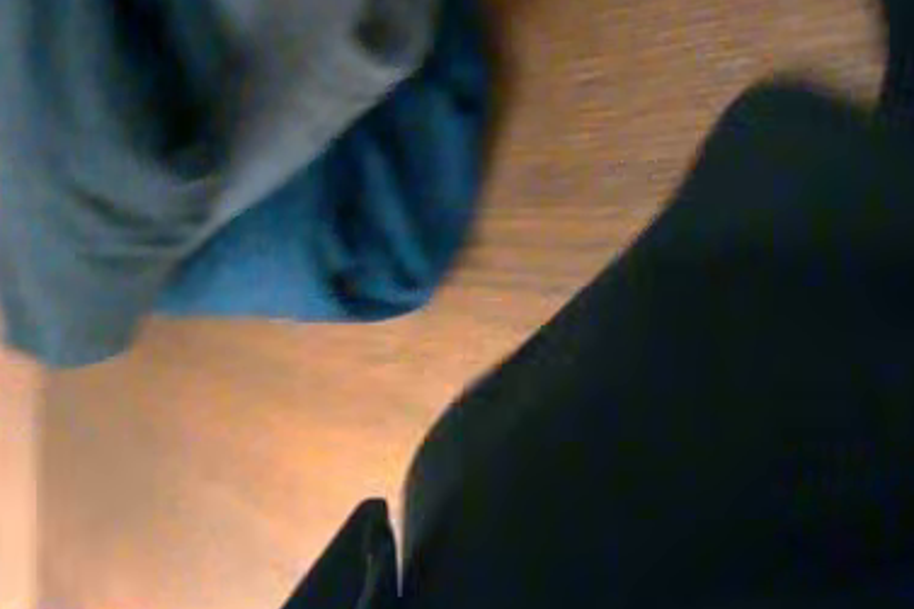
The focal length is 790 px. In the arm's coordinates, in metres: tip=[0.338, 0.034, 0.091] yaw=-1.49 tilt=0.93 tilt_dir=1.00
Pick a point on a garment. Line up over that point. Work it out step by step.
Garment: pixel (842, 462)
Going straight down, the gripper lands at: (789, 445)
Error right in the image: about 0.010 m
Error up in the image: about -0.002 m
Image right, in the arm's axes = (cos(yaw), sin(yaw)) = (cos(-1.49), sin(-1.49)) = (0.081, -0.997)
Image up, in the arm's axes = (-sin(yaw), cos(yaw)) = (0.997, 0.081)
Move = error right * image right + error up * image up = 0.010 * (0.081, -0.997) + (-0.002) * (0.997, 0.081) = (-0.001, -0.010) m
New position = tip + move = (0.338, 0.034) + (-0.001, -0.010) = (0.337, 0.024) m
Distance to move = sqrt((-0.001)^2 + (-0.010)^2) = 0.010 m
Lined up already (within 0.02 m)? 0.010 < 0.02, so yes
